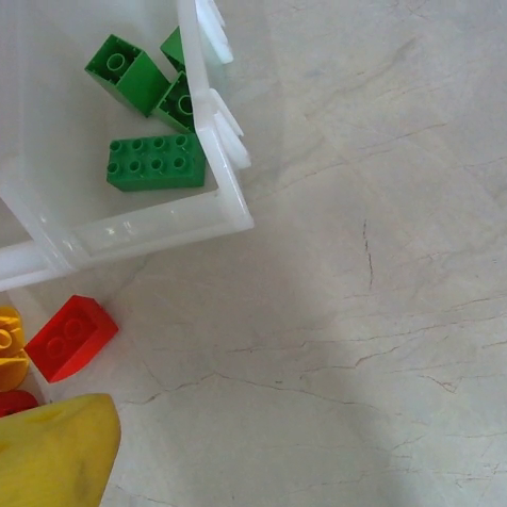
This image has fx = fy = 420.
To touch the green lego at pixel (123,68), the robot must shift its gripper 13.4 cm to the left, 6.3 cm up and 23.9 cm forward.
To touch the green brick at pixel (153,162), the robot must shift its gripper 11.3 cm to the left, 0.5 cm up and 21.3 cm forward.
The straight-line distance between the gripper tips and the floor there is 18.6 cm.
